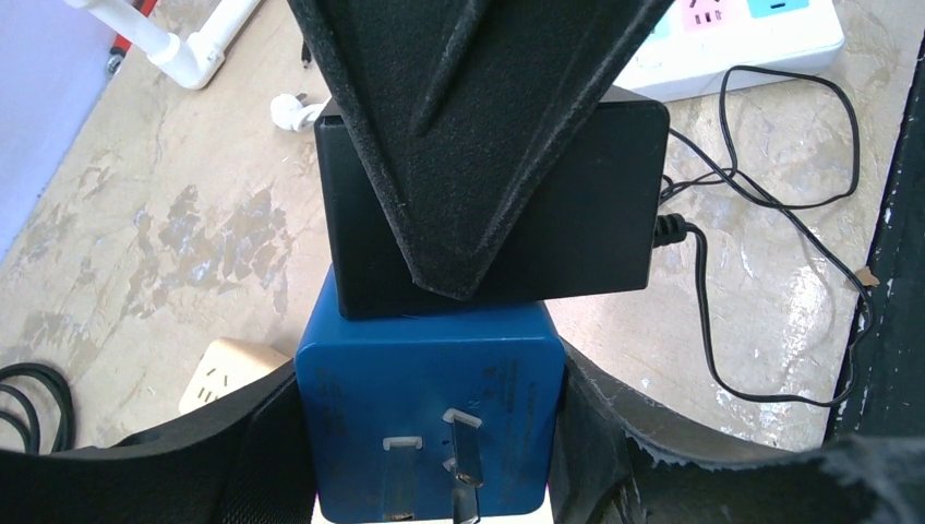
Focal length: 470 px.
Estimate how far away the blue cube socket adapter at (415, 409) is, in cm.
10.9
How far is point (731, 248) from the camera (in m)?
0.30
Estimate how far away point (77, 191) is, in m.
0.47
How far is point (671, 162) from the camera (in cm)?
32.5
